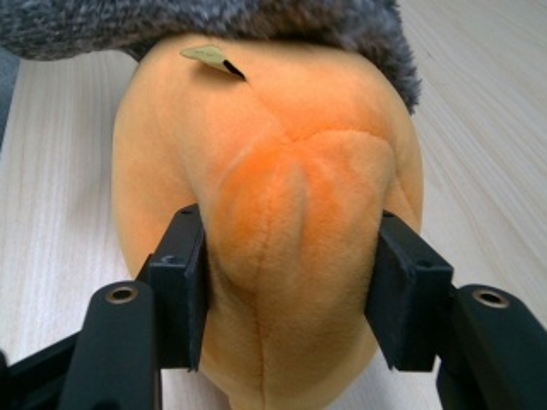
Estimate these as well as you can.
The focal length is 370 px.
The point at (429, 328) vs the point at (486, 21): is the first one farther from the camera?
nope
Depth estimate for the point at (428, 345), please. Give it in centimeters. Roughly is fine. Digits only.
7
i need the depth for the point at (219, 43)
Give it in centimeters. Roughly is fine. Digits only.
9
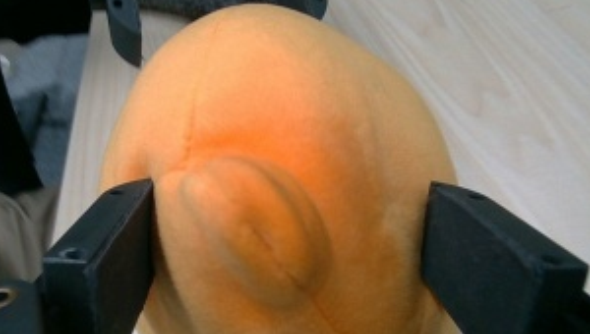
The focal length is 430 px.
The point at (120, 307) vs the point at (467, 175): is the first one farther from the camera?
nope
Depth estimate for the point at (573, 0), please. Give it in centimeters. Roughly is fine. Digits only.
31
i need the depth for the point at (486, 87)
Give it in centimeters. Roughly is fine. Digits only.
26
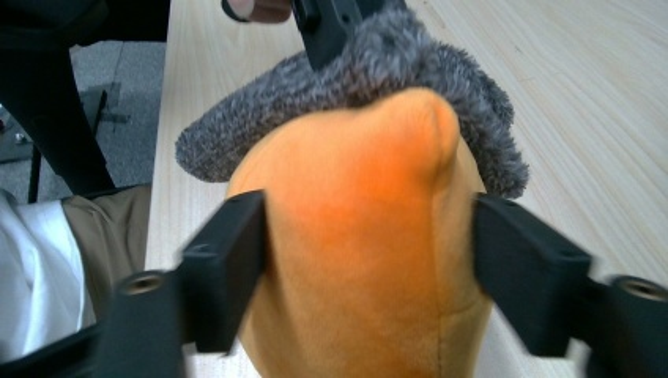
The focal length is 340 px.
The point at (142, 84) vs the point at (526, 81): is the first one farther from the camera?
yep
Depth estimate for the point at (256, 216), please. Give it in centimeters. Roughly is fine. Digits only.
9
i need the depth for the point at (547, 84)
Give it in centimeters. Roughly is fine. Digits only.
31
